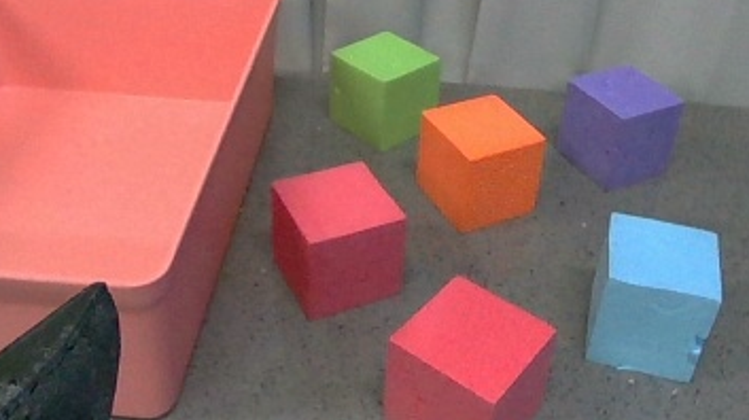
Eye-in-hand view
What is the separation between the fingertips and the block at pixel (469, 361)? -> ~0.302 m
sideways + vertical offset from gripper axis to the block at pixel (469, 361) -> right: 0.028 m, down: 0.209 m
